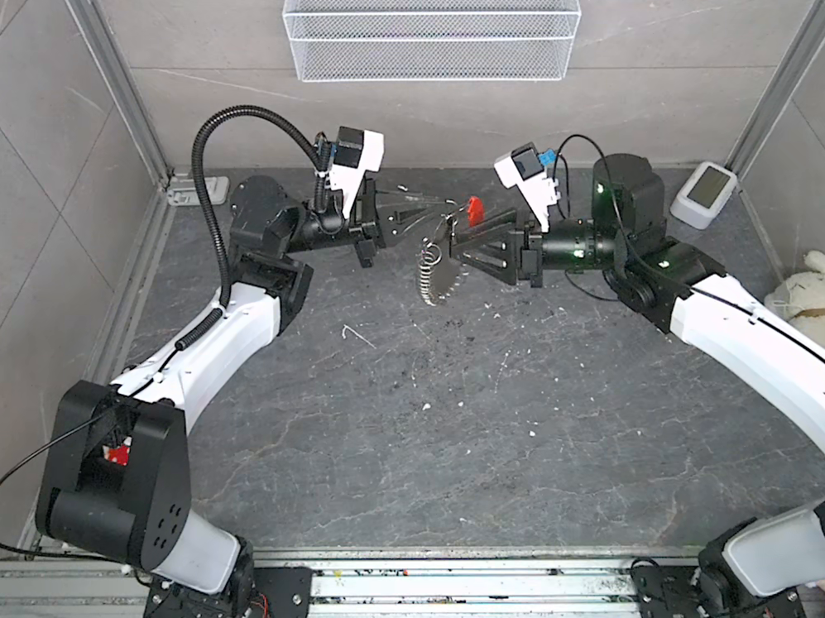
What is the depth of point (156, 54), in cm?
107.1
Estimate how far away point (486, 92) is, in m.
1.14
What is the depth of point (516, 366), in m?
0.96
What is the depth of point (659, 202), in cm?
59.5
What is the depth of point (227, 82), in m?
1.11
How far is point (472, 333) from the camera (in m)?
0.99
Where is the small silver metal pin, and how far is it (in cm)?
(346, 327), 100.2 cm
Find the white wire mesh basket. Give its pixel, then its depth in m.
(335, 32), 0.963 m
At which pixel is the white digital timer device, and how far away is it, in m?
(698, 203), 1.127 m
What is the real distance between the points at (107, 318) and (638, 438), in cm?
91.2
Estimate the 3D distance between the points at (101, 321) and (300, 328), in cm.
37.0
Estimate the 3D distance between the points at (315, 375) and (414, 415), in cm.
17.0
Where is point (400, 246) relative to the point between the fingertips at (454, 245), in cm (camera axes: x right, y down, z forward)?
-6.3, 0.0, -2.0
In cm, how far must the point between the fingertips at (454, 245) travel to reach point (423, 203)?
7.6
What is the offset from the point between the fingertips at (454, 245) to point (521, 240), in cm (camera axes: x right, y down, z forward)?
6.8, -0.8, -6.2
